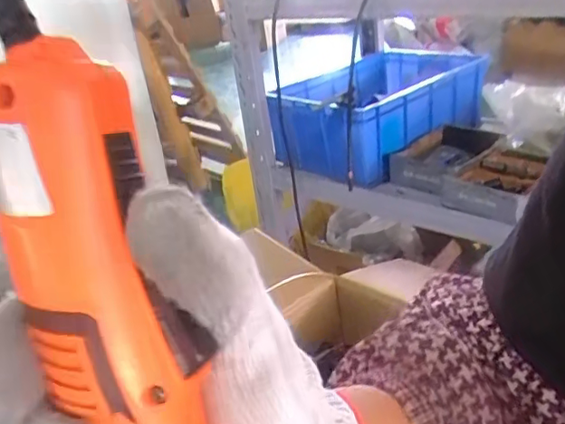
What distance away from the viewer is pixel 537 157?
4.235 feet

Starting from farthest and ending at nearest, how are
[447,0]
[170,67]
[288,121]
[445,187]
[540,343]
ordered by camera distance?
[170,67] → [288,121] → [445,187] → [447,0] → [540,343]

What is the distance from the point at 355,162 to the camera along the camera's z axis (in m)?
1.272

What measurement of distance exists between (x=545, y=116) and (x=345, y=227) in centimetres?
70.4

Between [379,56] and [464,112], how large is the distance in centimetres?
36.4

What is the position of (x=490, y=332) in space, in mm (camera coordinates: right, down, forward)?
(113, 66, 302)

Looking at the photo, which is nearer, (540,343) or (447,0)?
(540,343)

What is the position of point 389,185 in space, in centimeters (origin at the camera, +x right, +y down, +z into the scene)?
(25.6, -6.4, 132.2)

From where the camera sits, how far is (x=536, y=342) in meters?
0.269

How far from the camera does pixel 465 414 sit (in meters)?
0.264

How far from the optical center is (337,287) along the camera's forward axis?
82.3cm

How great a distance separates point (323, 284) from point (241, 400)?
2.144 feet

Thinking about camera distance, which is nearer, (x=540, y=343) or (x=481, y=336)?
(x=540, y=343)

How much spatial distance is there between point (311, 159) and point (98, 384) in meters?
1.335

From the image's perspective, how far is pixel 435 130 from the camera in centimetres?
144.2

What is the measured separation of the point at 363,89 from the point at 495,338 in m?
1.428

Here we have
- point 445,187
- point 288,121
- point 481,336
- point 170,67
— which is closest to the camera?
point 481,336

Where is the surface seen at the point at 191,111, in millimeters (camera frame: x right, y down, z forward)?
(-446, -490, 2710)

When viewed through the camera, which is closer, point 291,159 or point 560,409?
point 560,409

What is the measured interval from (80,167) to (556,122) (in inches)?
58.60

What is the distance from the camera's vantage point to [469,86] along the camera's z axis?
5.028 feet

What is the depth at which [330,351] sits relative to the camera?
81.6 cm

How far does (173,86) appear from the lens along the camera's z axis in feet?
8.876
